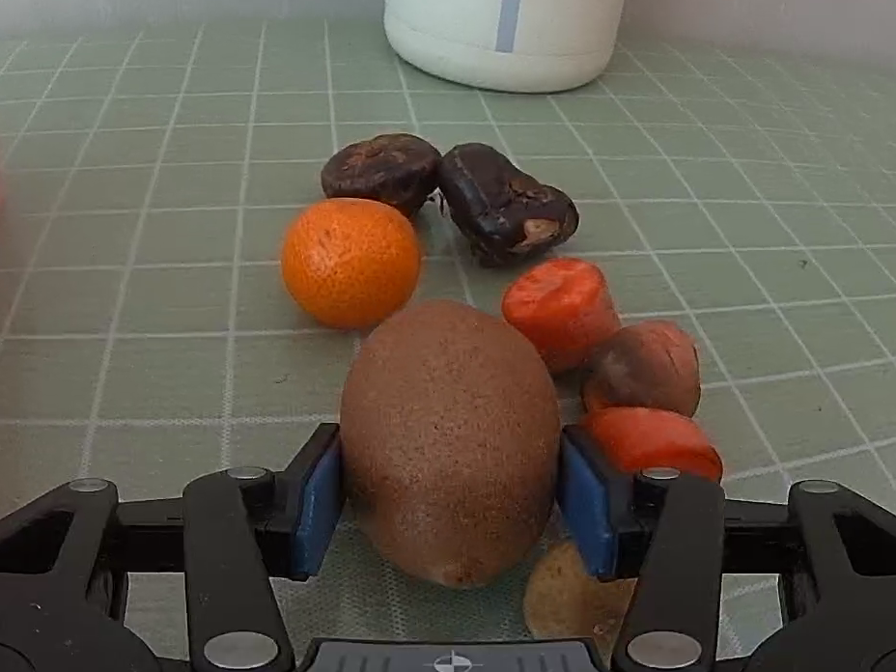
Input: In the image, going from the kiwi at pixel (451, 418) to the small orange round fruit at pixel (349, 252), is the direction up or down?
a: up
b: down
Output: a
Input: Is the kiwi narrower than a width of 0.8 inches?
a: No
b: Yes
Output: a
Input: Would a robot that picked up the small orange round fruit at pixel (349, 252) and carried it to the kiwi need to move it farther from the camera or closer to the camera?
a: closer
b: farther
Output: a
Input: if the fingers only open to 0.7 inches, is the small orange round fruit at pixel (349, 252) too wide for them?
a: Yes
b: No
Output: a
